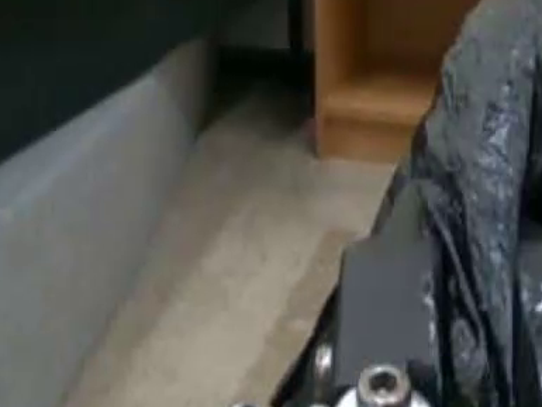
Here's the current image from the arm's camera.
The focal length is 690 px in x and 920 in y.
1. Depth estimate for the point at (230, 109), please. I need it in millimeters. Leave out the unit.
1326
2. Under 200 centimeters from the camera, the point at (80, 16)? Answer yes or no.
yes
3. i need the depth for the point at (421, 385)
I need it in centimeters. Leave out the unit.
10
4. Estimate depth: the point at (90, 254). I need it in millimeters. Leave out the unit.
716
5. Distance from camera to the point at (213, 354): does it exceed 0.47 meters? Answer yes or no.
yes
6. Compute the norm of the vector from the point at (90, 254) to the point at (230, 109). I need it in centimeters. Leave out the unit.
64
